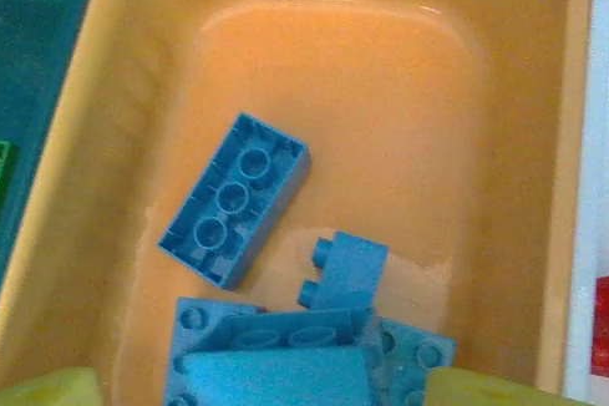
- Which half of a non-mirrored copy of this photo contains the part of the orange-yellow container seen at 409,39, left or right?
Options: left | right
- right
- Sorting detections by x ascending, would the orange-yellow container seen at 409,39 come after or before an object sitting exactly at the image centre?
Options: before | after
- after
